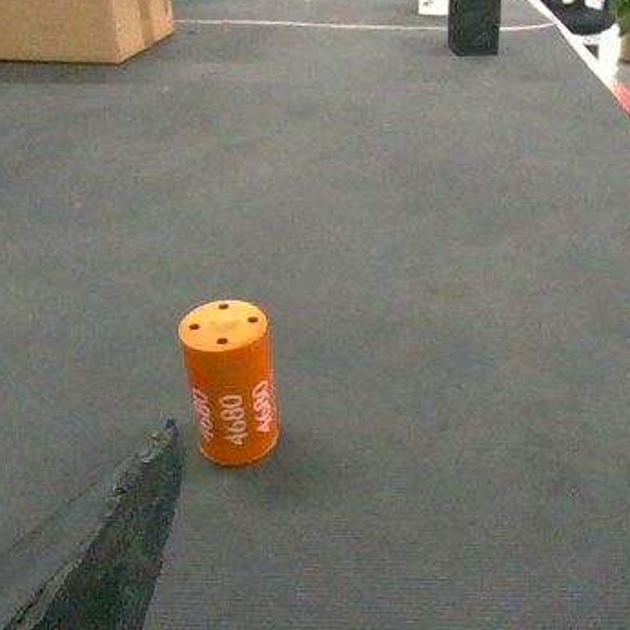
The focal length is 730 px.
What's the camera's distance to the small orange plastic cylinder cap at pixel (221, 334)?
Its depth is about 14.5 inches.
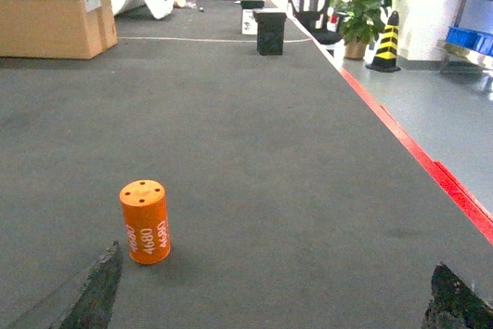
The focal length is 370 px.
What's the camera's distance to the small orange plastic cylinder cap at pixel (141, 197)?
Its depth is about 14.5 inches.
